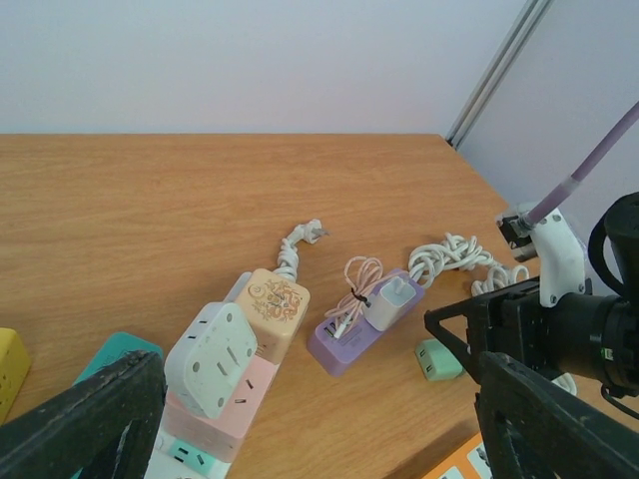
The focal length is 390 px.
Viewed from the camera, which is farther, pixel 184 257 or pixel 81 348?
pixel 184 257

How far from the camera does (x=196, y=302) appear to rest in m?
0.41

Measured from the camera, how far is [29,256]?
0.39 meters

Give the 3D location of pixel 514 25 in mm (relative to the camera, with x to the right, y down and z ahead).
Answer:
(369, -392, 718)

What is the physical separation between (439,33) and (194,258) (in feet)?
1.83

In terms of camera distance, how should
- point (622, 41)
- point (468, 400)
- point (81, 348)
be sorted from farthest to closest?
point (622, 41) → point (468, 400) → point (81, 348)

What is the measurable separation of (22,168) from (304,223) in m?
0.35

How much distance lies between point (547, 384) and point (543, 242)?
0.24 meters

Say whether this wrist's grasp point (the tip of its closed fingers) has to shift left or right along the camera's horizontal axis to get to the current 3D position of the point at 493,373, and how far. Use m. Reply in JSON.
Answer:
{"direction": "right", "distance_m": 0.038}

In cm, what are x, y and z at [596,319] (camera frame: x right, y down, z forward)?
(17.7, 5.3, 24.4)

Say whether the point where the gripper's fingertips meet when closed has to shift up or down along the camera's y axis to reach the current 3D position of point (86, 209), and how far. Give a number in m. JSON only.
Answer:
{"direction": "up", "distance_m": 0.066}

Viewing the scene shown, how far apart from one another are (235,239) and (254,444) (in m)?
0.24

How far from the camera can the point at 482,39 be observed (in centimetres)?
71.4

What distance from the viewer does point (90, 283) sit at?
1.280ft

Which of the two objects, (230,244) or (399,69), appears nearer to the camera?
(230,244)

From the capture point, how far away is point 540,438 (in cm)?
6.8

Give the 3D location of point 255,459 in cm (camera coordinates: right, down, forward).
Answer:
(-5.1, 18.7, 32.4)

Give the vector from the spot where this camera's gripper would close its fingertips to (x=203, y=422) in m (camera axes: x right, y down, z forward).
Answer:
(-0.074, 0.087, 0.157)

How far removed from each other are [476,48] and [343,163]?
13.51 inches

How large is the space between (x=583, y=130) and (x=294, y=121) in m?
0.50

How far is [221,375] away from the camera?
0.25m

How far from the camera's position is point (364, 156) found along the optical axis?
710 millimetres

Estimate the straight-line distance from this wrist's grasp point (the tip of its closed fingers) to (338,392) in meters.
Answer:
0.32

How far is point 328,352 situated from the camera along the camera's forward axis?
384 mm

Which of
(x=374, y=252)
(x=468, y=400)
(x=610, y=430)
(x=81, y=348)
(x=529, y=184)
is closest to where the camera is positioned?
(x=610, y=430)

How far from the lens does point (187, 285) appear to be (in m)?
0.42

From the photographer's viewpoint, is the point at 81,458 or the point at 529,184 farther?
the point at 529,184
